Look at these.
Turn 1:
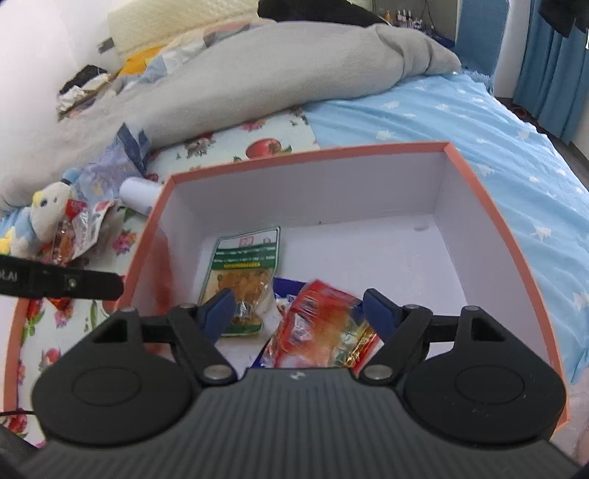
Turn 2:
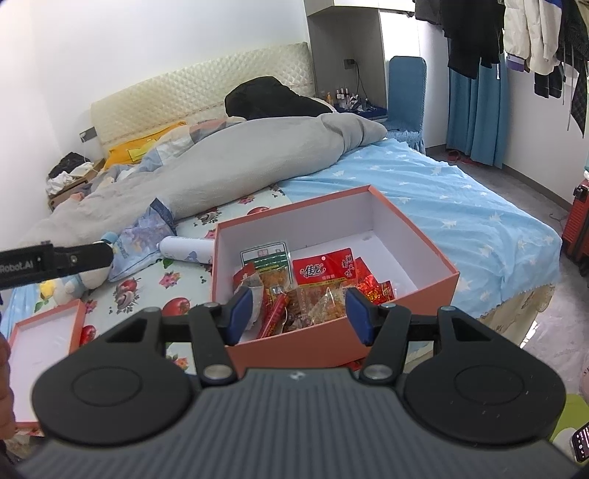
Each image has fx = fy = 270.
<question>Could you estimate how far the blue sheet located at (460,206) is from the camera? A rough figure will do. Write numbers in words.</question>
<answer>Twenty-five inches</answer>
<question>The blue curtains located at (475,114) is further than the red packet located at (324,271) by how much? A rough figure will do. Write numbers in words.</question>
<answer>Fifty-five inches</answer>
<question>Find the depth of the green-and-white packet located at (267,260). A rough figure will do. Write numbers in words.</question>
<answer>Twenty-two inches</answer>
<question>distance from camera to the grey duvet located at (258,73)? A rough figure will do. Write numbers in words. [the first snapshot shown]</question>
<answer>Twenty-two inches</answer>
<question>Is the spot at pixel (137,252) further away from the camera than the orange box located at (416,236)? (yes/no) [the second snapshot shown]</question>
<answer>Yes</answer>
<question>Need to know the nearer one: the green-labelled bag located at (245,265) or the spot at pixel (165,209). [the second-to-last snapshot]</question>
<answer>The spot at pixel (165,209)</answer>
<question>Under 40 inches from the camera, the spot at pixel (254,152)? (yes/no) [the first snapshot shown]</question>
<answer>Yes</answer>
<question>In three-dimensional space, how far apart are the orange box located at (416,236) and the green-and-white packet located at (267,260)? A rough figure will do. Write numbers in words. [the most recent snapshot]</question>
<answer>Twelve inches</answer>
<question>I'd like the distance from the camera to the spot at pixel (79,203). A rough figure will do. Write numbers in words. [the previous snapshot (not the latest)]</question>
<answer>Seventeen inches</answer>
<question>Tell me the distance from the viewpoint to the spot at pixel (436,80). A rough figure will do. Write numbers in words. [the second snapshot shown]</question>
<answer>Seventy-five inches</answer>
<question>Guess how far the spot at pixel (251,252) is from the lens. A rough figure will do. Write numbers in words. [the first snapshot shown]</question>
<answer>Thirteen inches</answer>
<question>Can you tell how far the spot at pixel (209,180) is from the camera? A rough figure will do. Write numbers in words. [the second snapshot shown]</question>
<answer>Thirty-three inches</answer>
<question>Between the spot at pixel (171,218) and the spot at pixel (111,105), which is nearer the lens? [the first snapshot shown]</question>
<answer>The spot at pixel (171,218)</answer>
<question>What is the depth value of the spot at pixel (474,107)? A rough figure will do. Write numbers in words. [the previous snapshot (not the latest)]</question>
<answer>Twenty-one inches</answer>
